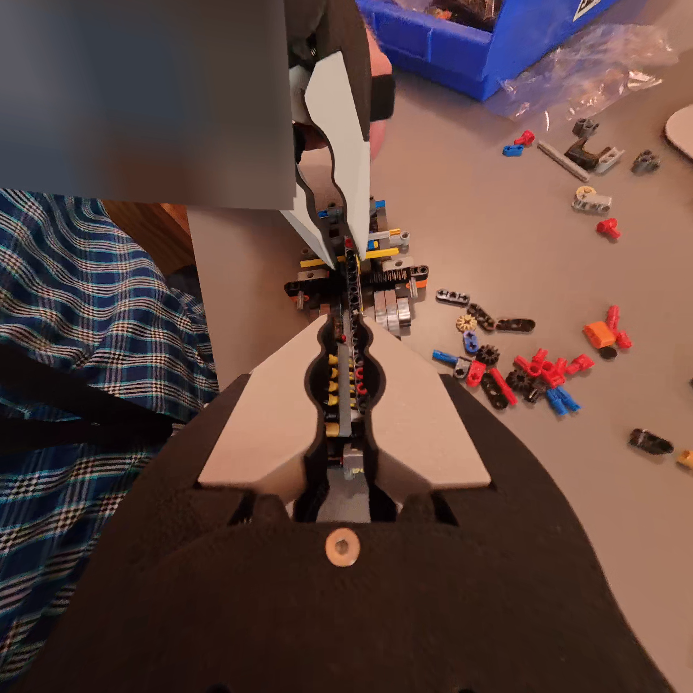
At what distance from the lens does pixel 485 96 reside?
27.8 cm

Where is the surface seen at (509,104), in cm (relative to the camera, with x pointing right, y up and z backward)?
(15.2, 22.6, -27.2)

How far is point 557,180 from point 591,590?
0.933 feet

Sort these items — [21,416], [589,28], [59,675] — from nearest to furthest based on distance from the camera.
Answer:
[59,675], [21,416], [589,28]

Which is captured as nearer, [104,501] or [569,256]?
[104,501]

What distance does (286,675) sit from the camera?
3.7cm

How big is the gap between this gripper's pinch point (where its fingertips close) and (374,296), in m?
0.07

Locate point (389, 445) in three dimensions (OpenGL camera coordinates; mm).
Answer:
(11, -24, -72)

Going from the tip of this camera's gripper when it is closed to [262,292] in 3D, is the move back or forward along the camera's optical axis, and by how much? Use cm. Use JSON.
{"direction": "forward", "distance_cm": 9.0}

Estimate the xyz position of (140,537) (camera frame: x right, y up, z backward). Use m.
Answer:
(-0.038, -0.035, -0.054)

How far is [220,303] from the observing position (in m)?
0.25

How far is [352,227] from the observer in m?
0.18

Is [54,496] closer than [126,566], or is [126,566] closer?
[126,566]

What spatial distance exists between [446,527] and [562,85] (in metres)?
0.38

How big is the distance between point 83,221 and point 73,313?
0.09 m

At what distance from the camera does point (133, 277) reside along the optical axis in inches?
8.98

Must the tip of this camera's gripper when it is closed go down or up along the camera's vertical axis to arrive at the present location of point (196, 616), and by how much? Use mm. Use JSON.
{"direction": "down", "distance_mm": 54}

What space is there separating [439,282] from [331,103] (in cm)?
12.9

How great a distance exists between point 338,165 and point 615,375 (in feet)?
0.67

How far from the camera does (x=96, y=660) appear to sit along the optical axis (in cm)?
3.8

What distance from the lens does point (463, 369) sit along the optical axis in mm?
183

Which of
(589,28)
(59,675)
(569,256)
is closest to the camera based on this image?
(59,675)

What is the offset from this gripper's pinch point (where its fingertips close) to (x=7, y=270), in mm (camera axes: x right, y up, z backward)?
(-186, 27, -6)

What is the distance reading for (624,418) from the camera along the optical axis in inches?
6.42

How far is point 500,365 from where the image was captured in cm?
18.6

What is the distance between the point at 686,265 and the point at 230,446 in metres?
0.29
